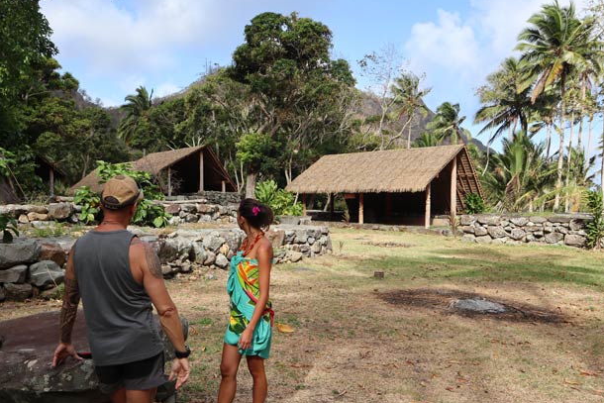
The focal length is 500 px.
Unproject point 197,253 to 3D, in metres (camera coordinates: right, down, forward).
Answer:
(-2.07, 1.04, 9.80)

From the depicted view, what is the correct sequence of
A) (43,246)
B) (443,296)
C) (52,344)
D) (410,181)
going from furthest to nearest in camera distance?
1. (410,181)
2. (443,296)
3. (43,246)
4. (52,344)

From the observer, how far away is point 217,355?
15.8ft

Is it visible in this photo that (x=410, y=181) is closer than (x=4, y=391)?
No

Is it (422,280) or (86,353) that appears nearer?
(86,353)

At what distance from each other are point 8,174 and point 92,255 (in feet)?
17.8

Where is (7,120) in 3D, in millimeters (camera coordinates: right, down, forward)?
(-10782, -2982, 17841)

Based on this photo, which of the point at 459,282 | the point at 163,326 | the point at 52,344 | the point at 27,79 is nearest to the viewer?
the point at 163,326

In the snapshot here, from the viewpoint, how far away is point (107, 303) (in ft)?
7.23

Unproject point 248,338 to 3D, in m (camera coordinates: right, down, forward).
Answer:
(-0.32, 0.80, 2.92)

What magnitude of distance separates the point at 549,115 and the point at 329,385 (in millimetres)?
40907

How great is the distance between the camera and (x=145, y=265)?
2221 millimetres

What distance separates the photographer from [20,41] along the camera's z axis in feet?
49.1

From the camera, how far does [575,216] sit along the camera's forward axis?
62.1 ft

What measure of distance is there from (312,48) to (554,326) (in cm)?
3005

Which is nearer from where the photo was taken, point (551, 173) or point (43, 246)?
point (43, 246)

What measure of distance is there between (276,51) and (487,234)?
19538 millimetres

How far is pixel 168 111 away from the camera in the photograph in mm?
41113

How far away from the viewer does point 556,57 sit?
105 ft

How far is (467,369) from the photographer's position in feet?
15.7

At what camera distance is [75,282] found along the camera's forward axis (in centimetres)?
236

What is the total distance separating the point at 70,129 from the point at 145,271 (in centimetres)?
3222

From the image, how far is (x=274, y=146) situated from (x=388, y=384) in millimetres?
31242
